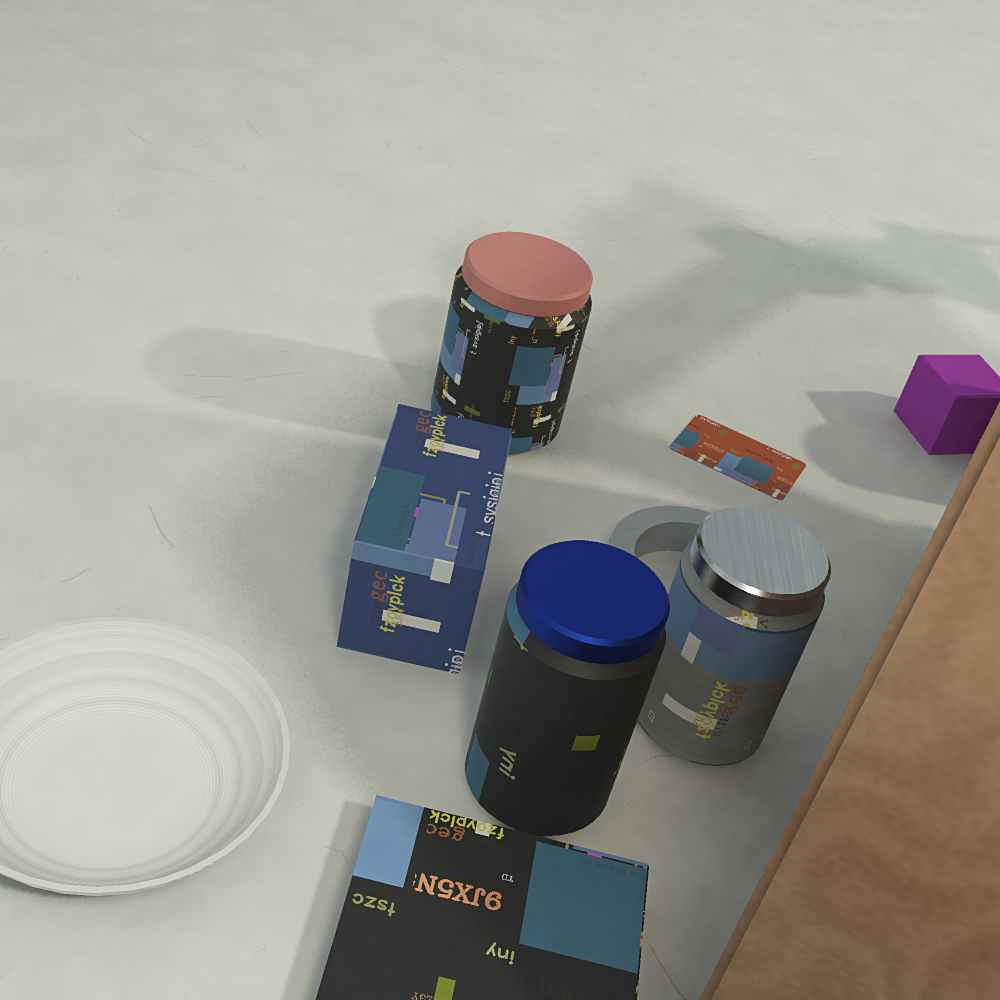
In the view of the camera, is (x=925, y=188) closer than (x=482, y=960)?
No

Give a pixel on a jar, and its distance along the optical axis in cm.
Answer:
[734,634], 67.9 cm

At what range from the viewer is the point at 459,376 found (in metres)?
0.89

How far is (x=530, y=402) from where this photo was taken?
893 mm

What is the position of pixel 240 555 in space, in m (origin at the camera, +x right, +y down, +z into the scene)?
(-0.149, 0.032, 0.802)

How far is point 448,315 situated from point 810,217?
53.6 centimetres

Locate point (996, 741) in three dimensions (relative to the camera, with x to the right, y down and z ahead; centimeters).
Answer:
(13.0, 6.3, 36.7)

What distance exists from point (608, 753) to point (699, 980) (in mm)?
110

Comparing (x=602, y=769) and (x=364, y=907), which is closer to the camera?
(x=364, y=907)

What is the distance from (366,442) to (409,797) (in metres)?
0.29

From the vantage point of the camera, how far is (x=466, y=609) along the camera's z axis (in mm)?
731

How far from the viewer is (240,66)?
1320 mm

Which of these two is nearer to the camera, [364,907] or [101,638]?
[364,907]

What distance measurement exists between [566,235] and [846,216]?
12.02 inches

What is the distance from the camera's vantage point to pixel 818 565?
2.259 feet

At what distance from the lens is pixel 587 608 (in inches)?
24.28

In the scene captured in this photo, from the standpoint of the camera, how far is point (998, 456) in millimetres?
328

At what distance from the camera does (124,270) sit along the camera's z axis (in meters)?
1.01
